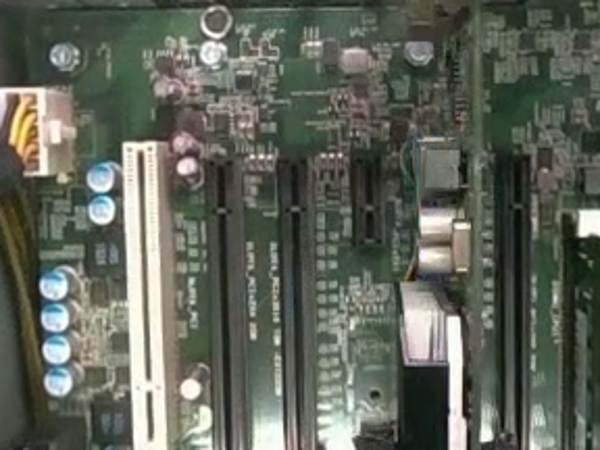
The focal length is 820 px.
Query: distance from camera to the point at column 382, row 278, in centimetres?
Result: 23.6 centimetres
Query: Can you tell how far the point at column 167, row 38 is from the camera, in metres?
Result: 0.237 metres
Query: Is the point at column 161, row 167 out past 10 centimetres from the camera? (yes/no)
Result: Yes
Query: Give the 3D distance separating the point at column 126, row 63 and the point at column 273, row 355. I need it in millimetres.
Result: 93 millimetres
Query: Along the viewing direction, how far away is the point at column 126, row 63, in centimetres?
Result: 23.8 centimetres
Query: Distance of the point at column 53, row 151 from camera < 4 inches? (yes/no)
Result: No
